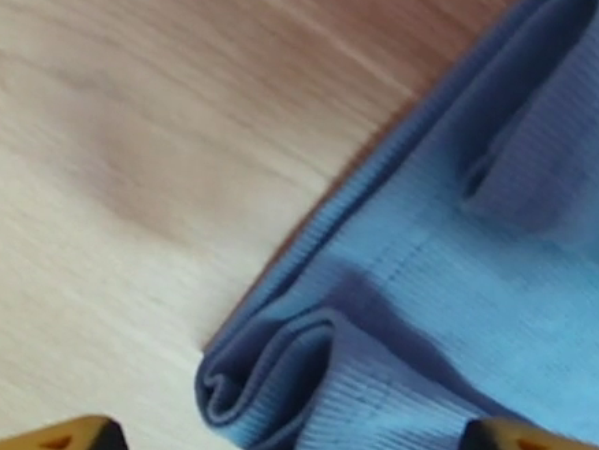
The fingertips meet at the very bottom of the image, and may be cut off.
I need to move sideways to line up with the cloth at <487, 300>, and the move is 0.043 m right.
In the wrist view, the vertical jog that puts the tool tip in line with the cloth at <487, 300> is 0.002 m up.
The remaining forward travel before the fingers are even with the cloth at <487, 300> is 0.036 m.
